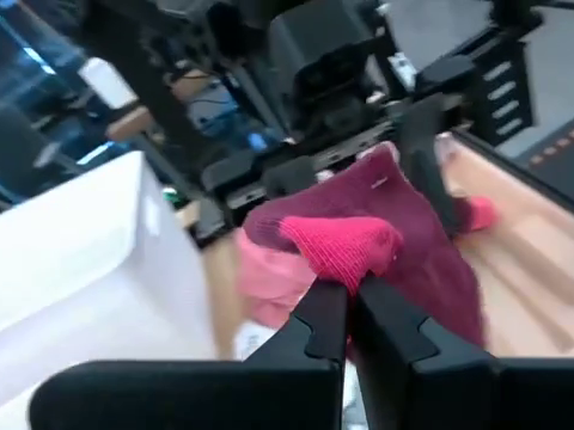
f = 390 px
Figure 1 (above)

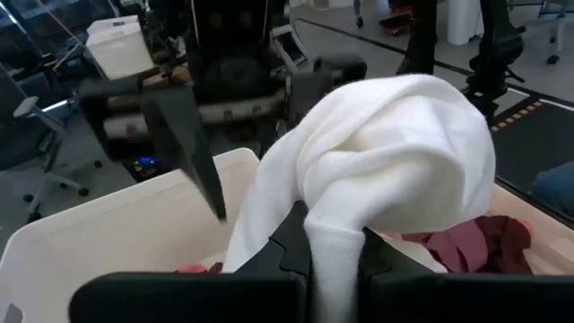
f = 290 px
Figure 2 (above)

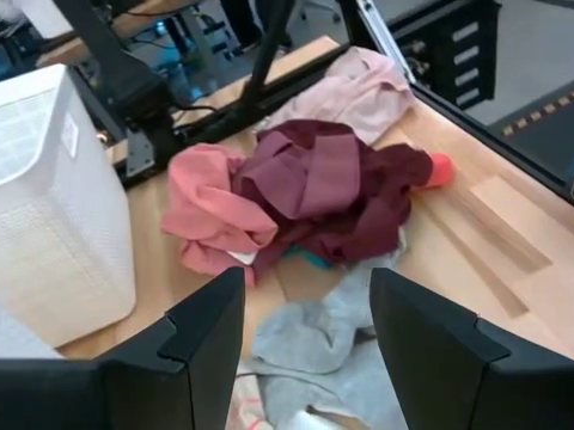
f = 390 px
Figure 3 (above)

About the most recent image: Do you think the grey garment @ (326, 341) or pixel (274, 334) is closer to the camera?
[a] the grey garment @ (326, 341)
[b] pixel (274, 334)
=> a
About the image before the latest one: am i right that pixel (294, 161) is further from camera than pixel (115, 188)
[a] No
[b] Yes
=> a
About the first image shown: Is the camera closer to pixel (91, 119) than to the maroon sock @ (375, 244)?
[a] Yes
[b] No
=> b
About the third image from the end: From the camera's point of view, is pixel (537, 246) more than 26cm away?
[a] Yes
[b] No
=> a
